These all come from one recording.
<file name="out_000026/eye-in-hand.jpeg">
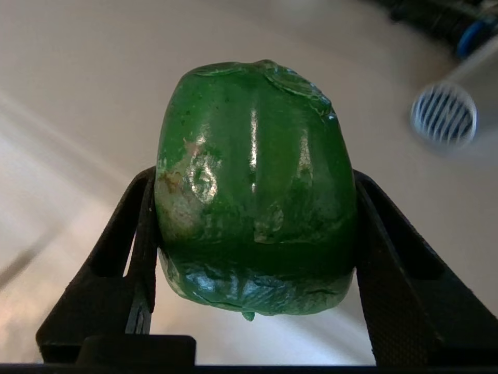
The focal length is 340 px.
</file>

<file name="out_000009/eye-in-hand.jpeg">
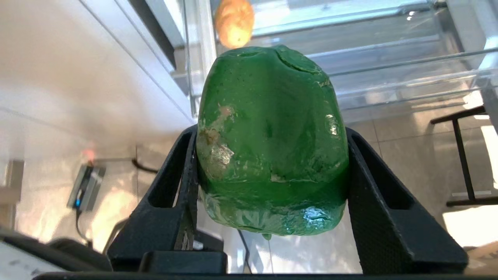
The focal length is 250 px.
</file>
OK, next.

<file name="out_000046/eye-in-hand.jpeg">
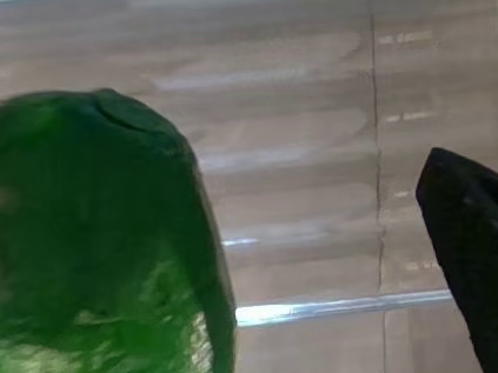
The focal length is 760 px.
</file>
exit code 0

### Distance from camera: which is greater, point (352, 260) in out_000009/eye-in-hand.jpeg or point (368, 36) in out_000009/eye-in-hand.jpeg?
point (352, 260) in out_000009/eye-in-hand.jpeg

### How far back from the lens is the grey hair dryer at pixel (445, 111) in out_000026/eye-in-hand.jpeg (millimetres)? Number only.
277

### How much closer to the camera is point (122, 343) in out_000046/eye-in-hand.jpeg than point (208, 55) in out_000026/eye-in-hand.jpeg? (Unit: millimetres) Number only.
155

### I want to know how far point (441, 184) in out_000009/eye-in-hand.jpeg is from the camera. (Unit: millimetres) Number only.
1197

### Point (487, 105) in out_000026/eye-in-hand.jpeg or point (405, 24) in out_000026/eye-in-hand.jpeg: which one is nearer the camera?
point (487, 105) in out_000026/eye-in-hand.jpeg

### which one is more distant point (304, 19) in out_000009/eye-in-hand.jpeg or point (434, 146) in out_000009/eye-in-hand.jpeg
point (434, 146) in out_000009/eye-in-hand.jpeg

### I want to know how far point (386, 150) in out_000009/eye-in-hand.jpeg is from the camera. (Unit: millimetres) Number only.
1236

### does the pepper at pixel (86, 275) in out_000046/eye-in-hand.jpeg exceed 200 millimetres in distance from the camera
No.

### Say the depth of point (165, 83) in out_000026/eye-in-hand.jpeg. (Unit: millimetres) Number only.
274

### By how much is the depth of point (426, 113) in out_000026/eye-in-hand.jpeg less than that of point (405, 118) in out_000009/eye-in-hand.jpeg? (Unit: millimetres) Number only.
954

